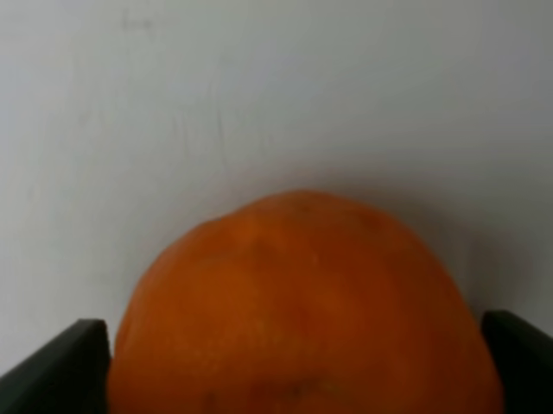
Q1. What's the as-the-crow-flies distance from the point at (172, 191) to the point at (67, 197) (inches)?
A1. About 1.2 in apart.

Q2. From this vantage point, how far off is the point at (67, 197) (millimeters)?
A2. That's 149 mm.

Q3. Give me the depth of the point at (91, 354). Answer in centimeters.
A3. Roughly 11.6 cm from the viewpoint.

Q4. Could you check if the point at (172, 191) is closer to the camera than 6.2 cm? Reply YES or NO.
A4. NO

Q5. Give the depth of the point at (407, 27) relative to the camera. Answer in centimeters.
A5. Close to 13.5 cm.

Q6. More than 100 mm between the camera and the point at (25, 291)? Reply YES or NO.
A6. YES

